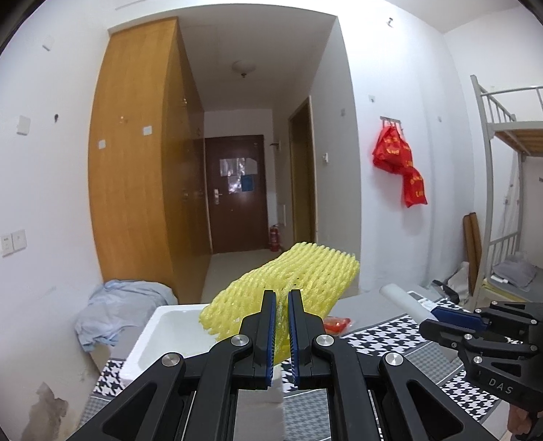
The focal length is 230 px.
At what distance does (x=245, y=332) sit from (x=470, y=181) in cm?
264.1

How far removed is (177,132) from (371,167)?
154.6cm

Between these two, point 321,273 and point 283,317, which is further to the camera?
point 321,273

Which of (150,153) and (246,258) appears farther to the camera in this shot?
(246,258)

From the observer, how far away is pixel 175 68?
1.378 meters

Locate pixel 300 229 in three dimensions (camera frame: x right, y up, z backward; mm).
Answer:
(382, -123, -2966)

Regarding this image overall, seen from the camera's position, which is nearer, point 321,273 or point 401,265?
point 321,273

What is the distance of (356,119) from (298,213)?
1.708m

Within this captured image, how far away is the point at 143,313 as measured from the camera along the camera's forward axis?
3.194 ft

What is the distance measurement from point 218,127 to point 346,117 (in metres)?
2.790

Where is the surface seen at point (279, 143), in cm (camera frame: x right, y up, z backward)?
(11.5, 124.4, -347.3)

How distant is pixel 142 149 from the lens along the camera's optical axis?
1.212 m

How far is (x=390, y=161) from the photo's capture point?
1305 millimetres

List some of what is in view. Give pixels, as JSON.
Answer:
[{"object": "yellow foam net", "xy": [298, 276]}]

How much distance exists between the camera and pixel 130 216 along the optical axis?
4.102 feet

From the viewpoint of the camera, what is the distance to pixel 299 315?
94 millimetres

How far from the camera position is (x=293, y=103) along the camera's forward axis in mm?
2579

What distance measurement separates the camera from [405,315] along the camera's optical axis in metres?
0.476
